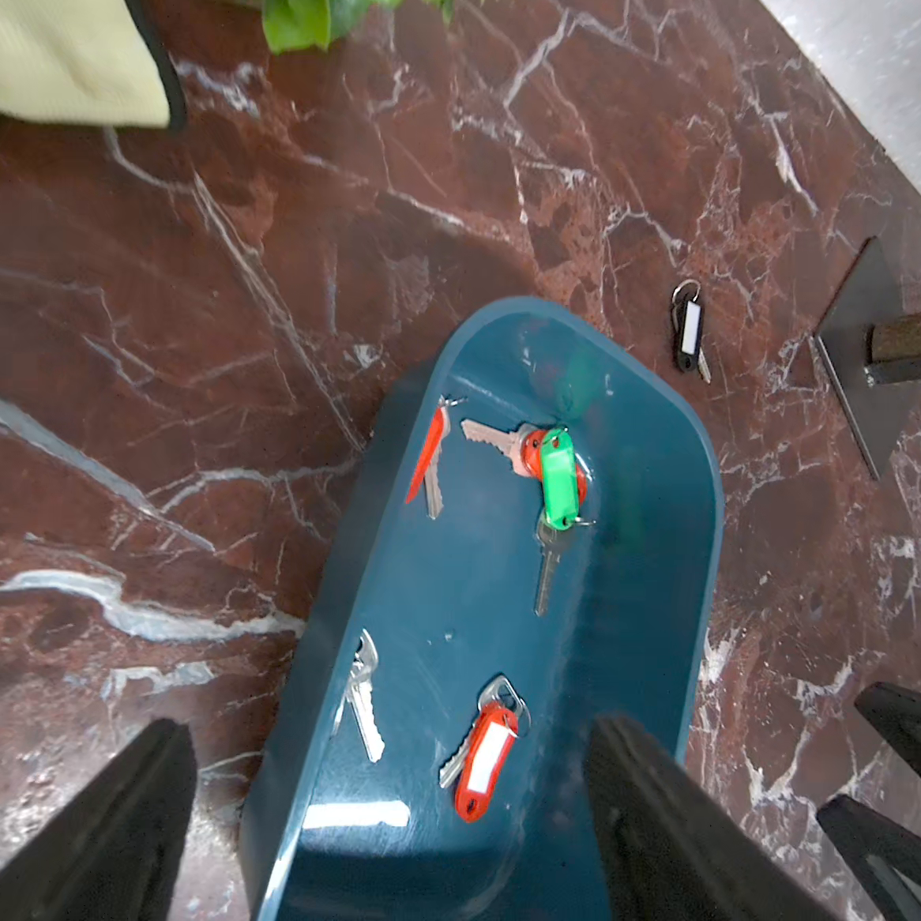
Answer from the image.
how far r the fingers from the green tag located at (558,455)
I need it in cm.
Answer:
20
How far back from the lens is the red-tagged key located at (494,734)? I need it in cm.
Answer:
25
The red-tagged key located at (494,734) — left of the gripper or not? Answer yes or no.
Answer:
no
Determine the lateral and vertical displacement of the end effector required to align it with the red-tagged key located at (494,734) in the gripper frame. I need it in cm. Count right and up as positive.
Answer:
(5, -14)
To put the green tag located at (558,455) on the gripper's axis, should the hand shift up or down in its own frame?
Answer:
down
